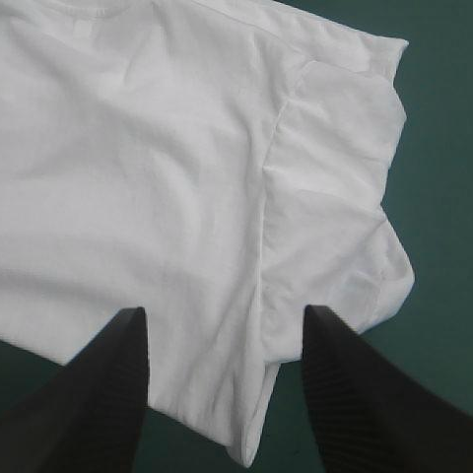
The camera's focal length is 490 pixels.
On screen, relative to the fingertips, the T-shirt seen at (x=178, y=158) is higher.
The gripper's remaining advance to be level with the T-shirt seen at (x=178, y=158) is 0.23 m.
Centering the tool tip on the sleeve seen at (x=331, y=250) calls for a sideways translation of 0.07 m to the right.
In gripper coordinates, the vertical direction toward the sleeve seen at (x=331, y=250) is down.
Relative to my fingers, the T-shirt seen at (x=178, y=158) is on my left.
